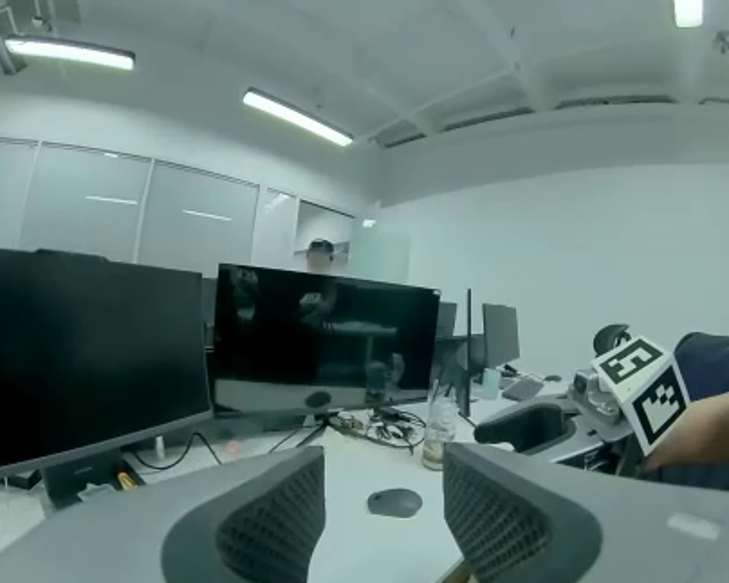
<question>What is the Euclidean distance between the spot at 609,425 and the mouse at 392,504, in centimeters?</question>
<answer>About 44.4 cm.</answer>
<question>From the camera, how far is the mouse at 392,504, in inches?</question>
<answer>About 17.4 in.</answer>
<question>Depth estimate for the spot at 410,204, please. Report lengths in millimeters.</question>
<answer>About 3633 mm.</answer>
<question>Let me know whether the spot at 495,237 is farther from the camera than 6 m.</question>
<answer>No.</answer>
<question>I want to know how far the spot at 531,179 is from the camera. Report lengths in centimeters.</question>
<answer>About 250.9 cm.</answer>
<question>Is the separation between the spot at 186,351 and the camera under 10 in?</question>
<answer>No.</answer>
